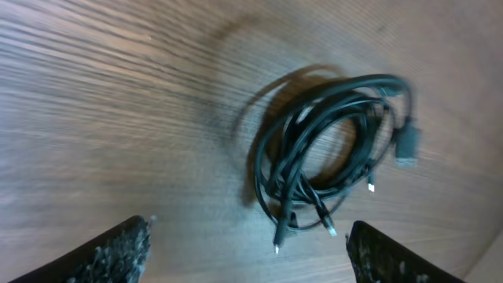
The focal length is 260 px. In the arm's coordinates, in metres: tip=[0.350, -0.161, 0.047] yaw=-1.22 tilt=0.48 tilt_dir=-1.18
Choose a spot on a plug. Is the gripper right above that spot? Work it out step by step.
Plug: at (409, 133)
Going straight down, the gripper lands at: (200, 161)
Offset right in the image ≈ 0.126 m
Offset up in the image ≈ 0.008 m
Image right, in the arm's axes = (cos(yaw), sin(yaw)) = (cos(-1.22), sin(-1.22)) = (0.344, -0.939)
Image up, in the arm's axes = (-sin(yaw), cos(yaw)) = (0.939, 0.344)
Move = offset right × image right + offset up × image up = 0.126 × (0.344, -0.939) + 0.008 × (0.939, 0.344) = (0.051, -0.116) m
New position = tip + move = (0.350, -0.161) + (0.051, -0.116) = (0.401, -0.277) m
Distance to move = √(0.051² + (-0.116)²) = 0.127 m
Lined up (within 0.02 m)? 0.127 ≥ 0.02, so no
